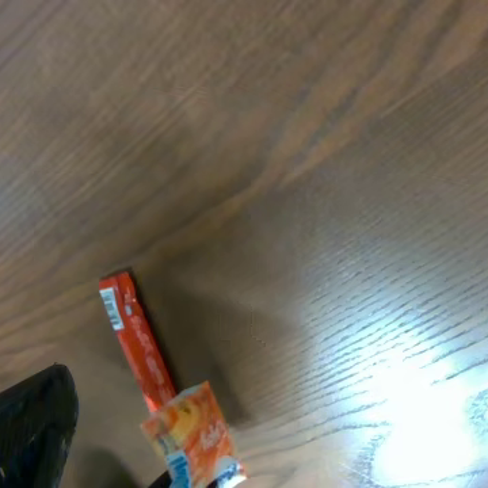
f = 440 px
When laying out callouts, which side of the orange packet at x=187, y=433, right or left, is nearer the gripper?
right
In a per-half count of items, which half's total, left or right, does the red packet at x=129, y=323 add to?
left
